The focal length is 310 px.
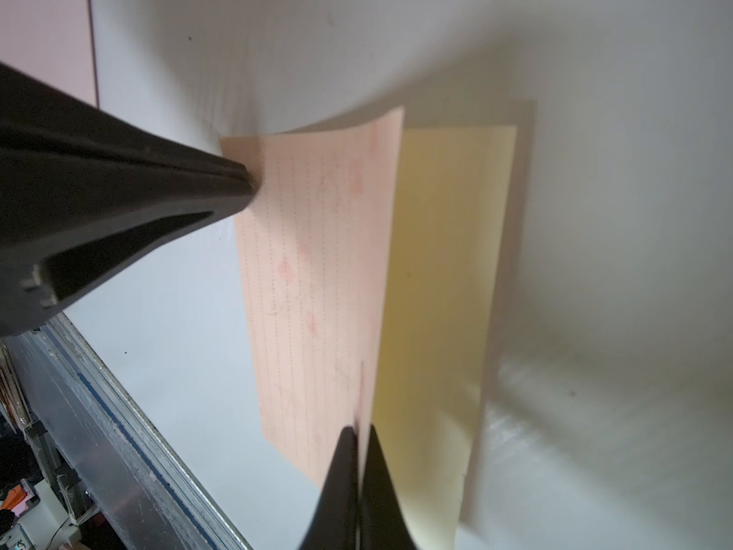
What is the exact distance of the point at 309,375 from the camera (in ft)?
0.43

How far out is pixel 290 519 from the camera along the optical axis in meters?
0.19

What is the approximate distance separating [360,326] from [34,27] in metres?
0.20

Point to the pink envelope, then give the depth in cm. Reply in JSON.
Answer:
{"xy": [36, 43], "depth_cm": 13.9}

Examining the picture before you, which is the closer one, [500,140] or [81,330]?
[500,140]

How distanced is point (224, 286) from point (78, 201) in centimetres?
7.9

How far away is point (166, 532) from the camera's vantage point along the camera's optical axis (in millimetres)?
342

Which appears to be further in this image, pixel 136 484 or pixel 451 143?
pixel 136 484

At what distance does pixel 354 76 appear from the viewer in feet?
0.26

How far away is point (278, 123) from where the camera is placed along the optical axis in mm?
95

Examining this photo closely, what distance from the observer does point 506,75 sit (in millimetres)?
65

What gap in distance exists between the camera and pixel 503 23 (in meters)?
0.06

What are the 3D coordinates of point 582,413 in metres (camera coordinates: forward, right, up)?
(0.084, 0.056, -0.034)

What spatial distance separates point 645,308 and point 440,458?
0.256 ft

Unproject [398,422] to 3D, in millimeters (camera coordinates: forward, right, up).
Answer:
(116, 12, -51)

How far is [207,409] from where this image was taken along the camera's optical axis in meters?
0.19

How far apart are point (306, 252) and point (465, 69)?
0.07 meters
